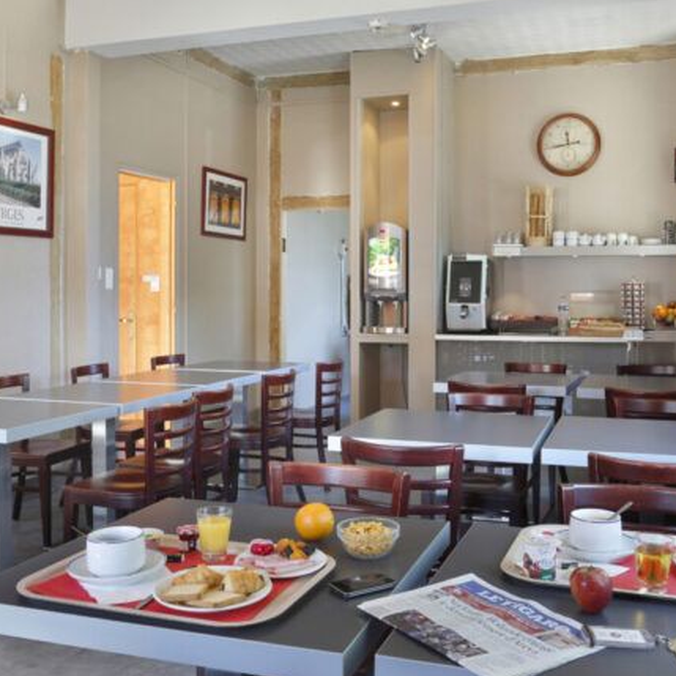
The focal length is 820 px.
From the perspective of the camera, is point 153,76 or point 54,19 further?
point 153,76

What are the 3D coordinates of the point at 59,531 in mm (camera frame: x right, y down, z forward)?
(-1469, 1020, 4477)

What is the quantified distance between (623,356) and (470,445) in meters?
3.83

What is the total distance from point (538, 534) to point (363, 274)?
5.66 m

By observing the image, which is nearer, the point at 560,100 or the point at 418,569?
the point at 418,569

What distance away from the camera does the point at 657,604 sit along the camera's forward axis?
1.42 m

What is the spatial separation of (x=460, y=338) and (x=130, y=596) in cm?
543

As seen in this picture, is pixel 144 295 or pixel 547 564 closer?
pixel 547 564

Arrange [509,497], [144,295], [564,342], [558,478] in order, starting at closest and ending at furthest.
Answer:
[509,497], [558,478], [564,342], [144,295]

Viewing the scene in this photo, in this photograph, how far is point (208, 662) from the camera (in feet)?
4.34

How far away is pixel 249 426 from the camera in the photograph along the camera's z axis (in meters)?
5.38

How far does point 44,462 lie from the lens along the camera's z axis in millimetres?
4189

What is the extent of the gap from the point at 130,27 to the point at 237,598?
498 cm

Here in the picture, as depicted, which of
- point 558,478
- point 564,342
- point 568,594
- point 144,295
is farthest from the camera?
point 144,295

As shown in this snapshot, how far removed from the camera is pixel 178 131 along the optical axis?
24.0 ft

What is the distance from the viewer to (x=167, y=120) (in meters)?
7.13

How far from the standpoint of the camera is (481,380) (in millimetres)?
4844

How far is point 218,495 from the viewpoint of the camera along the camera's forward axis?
5196 mm

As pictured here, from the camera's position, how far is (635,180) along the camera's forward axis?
23.6ft

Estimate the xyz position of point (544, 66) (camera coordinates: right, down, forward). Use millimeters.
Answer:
(1914, -2514, 7370)

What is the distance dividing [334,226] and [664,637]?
290 inches

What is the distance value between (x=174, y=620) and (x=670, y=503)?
49.5 inches

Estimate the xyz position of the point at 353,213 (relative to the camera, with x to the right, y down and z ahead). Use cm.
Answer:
(14, -112, 732)
